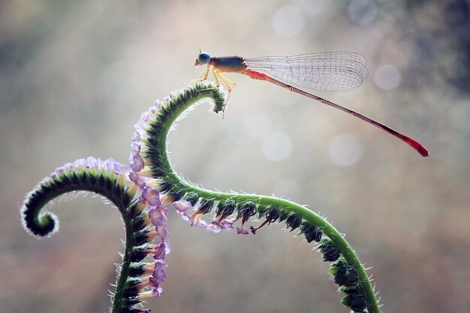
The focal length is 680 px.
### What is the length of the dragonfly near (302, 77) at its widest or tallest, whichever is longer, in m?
Roughly 0.033 m at its longest.

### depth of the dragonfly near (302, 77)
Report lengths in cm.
Roughly 9.1 cm from the viewpoint.

